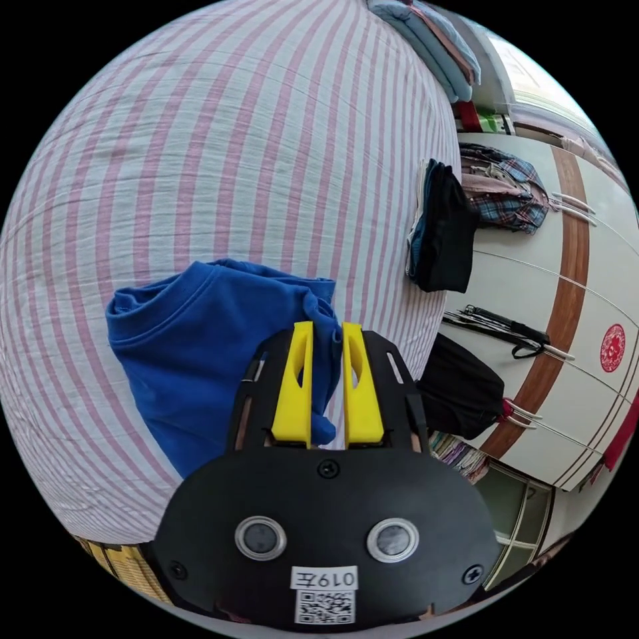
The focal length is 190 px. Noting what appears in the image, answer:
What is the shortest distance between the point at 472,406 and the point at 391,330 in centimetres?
129.5

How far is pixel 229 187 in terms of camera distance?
0.467 ft

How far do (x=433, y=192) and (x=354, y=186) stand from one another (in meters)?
0.240

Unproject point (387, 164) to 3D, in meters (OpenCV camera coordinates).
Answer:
(0.123, -0.295, 0.260)

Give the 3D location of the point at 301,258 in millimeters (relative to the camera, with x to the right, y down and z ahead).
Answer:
(-26, -83, 231)

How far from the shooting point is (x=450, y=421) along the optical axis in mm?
1165

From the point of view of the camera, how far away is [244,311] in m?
0.177

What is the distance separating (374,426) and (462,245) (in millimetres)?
605

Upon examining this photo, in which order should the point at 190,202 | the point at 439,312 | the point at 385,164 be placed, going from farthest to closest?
the point at 439,312
the point at 385,164
the point at 190,202

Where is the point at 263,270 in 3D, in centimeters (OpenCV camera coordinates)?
(-6.1, -5.7, 19.0)

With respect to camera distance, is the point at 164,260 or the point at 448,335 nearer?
the point at 164,260

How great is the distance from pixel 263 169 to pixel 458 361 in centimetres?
148.7

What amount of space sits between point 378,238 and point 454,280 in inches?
12.30

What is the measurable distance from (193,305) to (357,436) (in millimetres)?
155

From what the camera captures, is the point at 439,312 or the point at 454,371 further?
the point at 454,371

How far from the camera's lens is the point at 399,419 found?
66mm

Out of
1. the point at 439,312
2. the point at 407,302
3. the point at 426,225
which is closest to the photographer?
the point at 426,225

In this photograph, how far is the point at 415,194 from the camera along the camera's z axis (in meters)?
0.345

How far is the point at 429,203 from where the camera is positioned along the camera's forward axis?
0.331 m

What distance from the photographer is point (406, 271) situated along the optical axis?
1.349 ft

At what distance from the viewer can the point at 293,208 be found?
19.7cm

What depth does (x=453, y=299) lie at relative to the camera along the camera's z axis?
4.038ft

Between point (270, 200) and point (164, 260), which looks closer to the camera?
point (164, 260)
